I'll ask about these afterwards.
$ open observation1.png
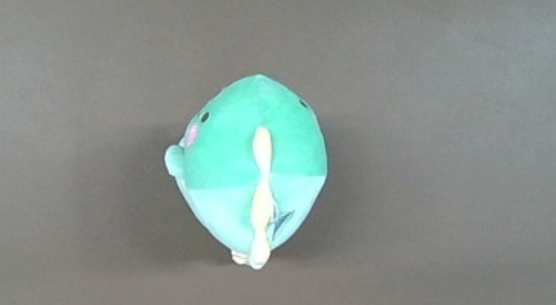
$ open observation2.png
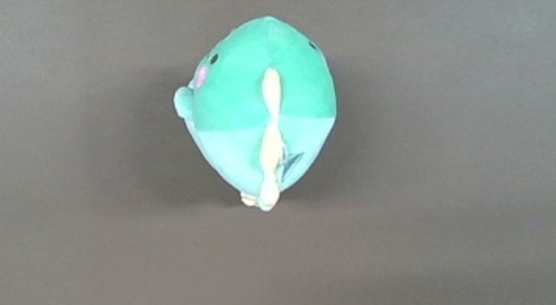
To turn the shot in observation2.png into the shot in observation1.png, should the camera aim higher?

Yes.

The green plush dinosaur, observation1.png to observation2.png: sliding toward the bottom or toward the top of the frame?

Toward the top.

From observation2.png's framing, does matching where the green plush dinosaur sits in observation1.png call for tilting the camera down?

No.

